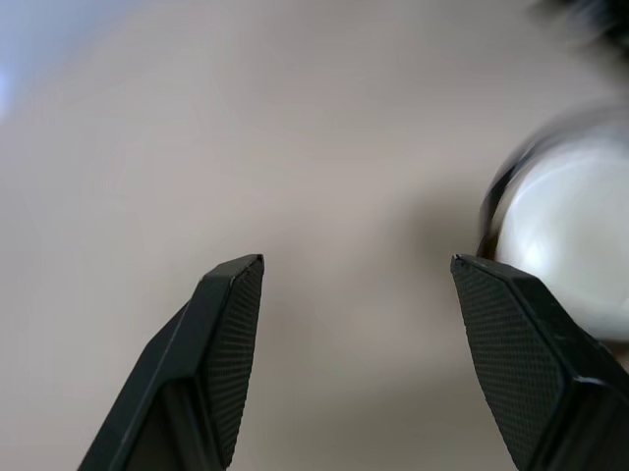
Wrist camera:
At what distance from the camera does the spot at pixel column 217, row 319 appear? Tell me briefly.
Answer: Looking through the camera, the spot at pixel column 217, row 319 is about 2.6 inches away.
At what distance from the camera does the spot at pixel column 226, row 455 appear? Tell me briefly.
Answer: Looking through the camera, the spot at pixel column 226, row 455 is about 2.8 inches away.
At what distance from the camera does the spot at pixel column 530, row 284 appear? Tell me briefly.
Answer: Looking through the camera, the spot at pixel column 530, row 284 is about 2.9 inches away.
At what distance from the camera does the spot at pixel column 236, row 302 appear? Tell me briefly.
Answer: Looking through the camera, the spot at pixel column 236, row 302 is about 2.9 inches away.
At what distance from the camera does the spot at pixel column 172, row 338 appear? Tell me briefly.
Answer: Looking through the camera, the spot at pixel column 172, row 338 is about 2.6 inches away.
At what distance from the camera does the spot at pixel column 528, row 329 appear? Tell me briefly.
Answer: Looking through the camera, the spot at pixel column 528, row 329 is about 2.6 inches away.
